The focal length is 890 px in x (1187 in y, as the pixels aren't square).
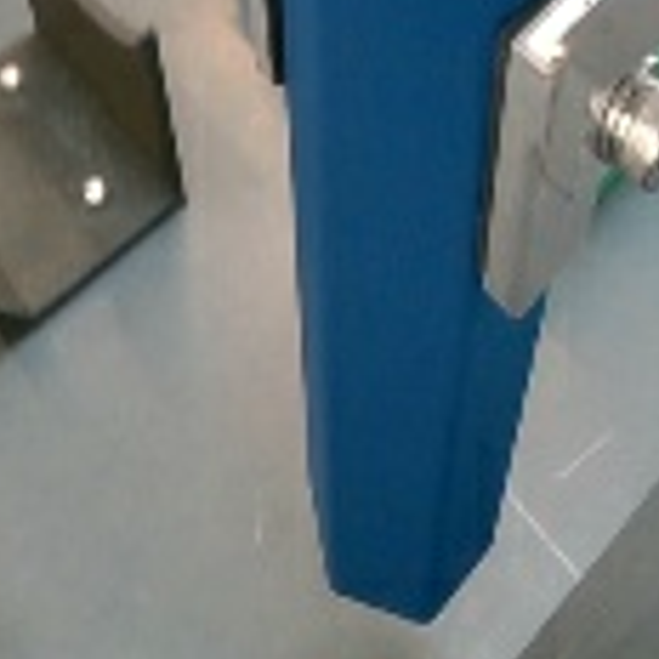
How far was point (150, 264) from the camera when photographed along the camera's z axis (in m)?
0.384

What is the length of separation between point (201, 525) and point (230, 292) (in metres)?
0.081

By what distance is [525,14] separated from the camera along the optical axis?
10.7 cm

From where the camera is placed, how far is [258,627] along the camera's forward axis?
310 millimetres

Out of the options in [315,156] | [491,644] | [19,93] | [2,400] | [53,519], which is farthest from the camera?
[19,93]

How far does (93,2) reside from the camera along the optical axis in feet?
1.220

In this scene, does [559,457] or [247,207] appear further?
[247,207]

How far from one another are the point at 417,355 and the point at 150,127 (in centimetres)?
24.6

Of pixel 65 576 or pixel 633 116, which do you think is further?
pixel 65 576

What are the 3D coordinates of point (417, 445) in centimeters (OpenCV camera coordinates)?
(1.7, 1.7, 17.1)

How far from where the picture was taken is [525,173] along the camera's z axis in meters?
0.113

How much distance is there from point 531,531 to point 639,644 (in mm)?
66

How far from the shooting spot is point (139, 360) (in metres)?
0.361

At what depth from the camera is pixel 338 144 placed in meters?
0.129

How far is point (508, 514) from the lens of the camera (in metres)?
0.324

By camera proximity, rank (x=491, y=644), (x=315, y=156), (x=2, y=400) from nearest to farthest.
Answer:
(x=315, y=156), (x=491, y=644), (x=2, y=400)

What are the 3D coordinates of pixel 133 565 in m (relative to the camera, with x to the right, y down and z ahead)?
(-0.070, 0.063, 0.322)

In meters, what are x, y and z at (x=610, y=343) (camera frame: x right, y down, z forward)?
(0.115, 0.004, 0.356)

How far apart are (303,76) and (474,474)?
8.5cm

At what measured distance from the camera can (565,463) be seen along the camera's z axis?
13.09 inches

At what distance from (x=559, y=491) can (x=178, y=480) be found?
0.467 feet

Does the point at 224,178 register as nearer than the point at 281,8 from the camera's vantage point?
No

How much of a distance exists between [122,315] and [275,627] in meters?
0.123
